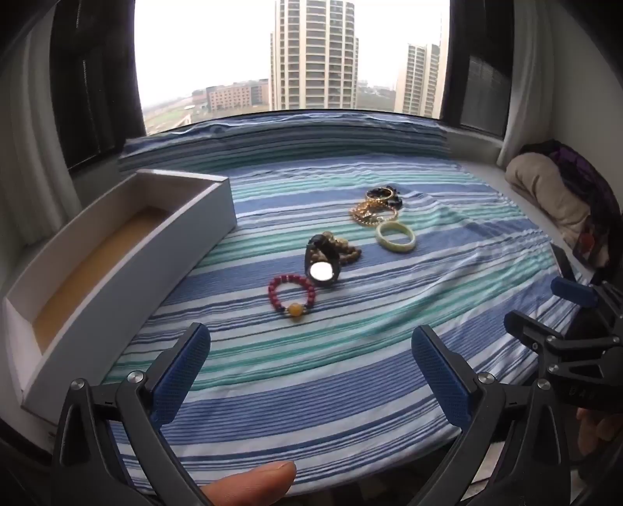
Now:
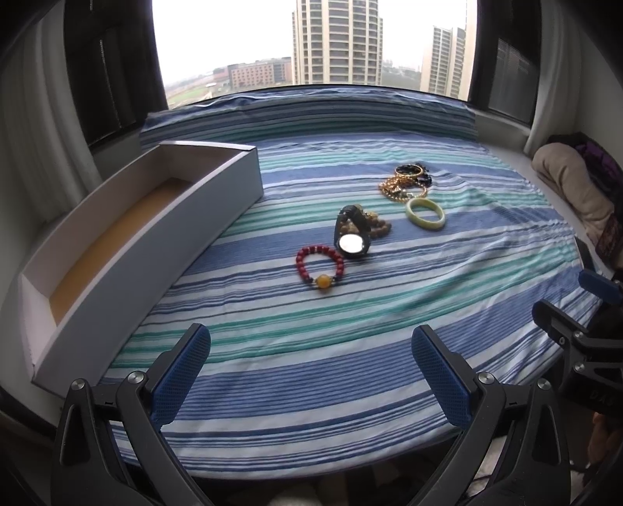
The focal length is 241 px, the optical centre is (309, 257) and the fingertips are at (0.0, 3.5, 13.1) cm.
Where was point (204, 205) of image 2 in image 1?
[179, 237]
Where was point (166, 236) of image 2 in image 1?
[143, 268]
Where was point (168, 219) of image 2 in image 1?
[147, 248]
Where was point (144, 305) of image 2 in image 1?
[125, 335]
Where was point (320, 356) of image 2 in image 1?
[295, 382]
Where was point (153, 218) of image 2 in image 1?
[135, 247]
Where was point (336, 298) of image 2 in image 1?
[308, 325]
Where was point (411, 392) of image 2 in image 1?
[387, 412]
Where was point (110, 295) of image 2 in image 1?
[93, 325]
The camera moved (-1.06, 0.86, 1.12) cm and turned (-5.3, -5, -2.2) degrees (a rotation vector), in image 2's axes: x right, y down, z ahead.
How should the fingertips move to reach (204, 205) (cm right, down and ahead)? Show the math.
Same point in image 1: (179, 237)
Lens distortion: too large to triangulate
Depth by eye ≈ 31.8 cm
Right of the camera ≈ -15.2 cm
Down from the camera ≈ -7.5 cm
Offset = (right, down, depth) − fingertips = (-15.2, -7.5, 31.8) − (0.0, 3.5, 13.1) = (-15.2, -11.0, 18.7) cm
Would closing now pinch that exact spot? no
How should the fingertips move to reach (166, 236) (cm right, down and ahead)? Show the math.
Same point in image 1: (143, 268)
Lens distortion: too large to triangulate
Depth by eye ≈ 27.3 cm
Right of the camera ≈ -18.7 cm
Down from the camera ≈ -2.7 cm
Offset = (right, down, depth) − fingertips = (-18.7, -2.7, 27.3) − (0.0, 3.5, 13.1) = (-18.7, -6.2, 14.2) cm
Would closing now pinch that exact spot? no
